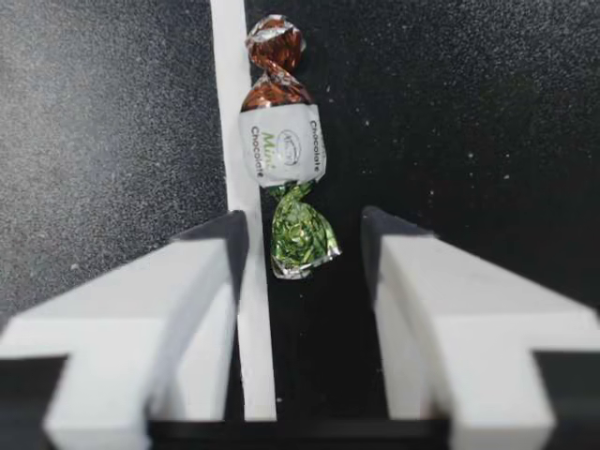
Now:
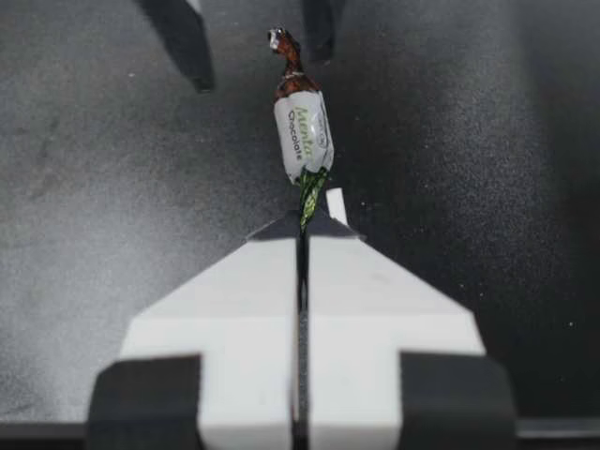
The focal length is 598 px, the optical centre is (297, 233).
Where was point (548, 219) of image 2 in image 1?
out of view
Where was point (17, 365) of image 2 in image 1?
out of view
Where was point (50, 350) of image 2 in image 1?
out of view
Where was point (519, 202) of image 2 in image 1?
out of view
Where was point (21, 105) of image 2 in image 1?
out of view
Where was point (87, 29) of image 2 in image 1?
out of view
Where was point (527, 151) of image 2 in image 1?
out of view
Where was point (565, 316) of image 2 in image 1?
out of view
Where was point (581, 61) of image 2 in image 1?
out of view
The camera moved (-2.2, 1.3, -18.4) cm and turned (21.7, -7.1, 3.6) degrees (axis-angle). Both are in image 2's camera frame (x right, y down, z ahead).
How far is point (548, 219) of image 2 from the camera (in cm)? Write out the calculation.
In image 1: out of view, so can't triangulate
Estimated depth ≈ 34.0 cm
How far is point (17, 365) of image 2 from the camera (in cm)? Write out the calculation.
In image 1: out of view, so can't triangulate
Estimated depth ≈ 36.7 cm
